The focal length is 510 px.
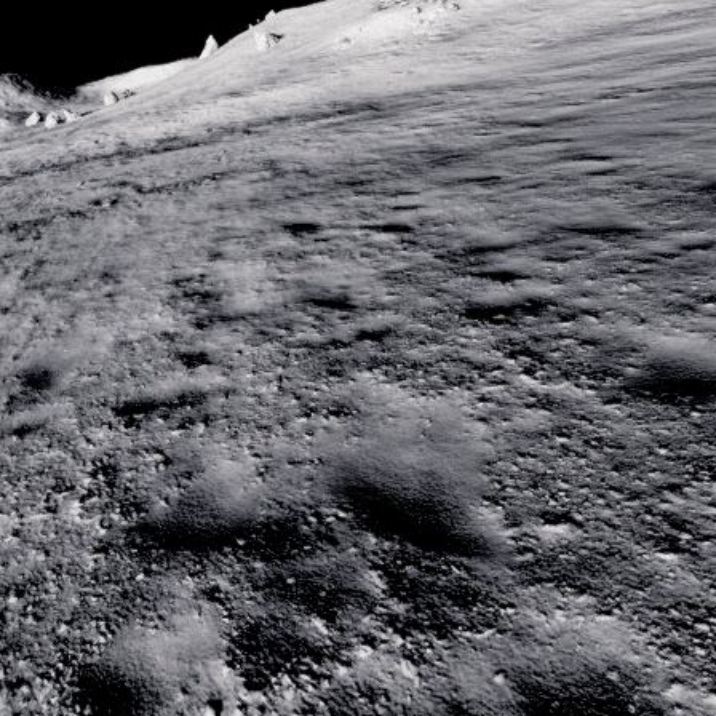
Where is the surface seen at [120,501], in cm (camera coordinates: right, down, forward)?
(-203, 120, 442)

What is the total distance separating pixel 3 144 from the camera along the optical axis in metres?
70.4

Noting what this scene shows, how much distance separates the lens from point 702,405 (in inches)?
157

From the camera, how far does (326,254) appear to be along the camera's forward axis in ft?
29.1

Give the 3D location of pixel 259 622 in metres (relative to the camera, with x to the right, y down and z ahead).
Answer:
(-0.59, 1.53, 3.16)

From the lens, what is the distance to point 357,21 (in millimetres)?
51661

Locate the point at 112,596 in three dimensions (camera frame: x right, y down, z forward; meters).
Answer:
(-1.66, 1.59, 3.55)

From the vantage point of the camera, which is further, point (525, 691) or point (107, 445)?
point (107, 445)

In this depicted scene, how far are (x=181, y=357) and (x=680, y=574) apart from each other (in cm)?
556

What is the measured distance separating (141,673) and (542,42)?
3996cm

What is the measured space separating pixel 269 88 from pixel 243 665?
47.6 metres

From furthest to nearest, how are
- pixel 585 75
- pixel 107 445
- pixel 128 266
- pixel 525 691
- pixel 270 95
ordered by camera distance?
pixel 270 95 > pixel 585 75 > pixel 128 266 > pixel 107 445 > pixel 525 691

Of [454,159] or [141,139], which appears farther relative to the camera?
[141,139]

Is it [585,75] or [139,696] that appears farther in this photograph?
[585,75]

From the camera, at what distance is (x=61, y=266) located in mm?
11663

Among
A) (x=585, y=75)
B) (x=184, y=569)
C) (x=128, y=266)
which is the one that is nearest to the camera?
(x=184, y=569)

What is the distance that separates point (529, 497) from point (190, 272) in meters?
7.76

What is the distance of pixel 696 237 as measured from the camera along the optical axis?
6584 mm

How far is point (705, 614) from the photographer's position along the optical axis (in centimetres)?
270

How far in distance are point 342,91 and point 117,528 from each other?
3601cm

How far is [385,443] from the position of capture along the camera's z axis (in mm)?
4373

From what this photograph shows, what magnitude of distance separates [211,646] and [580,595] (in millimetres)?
2058

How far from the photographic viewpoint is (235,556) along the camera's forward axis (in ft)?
11.9
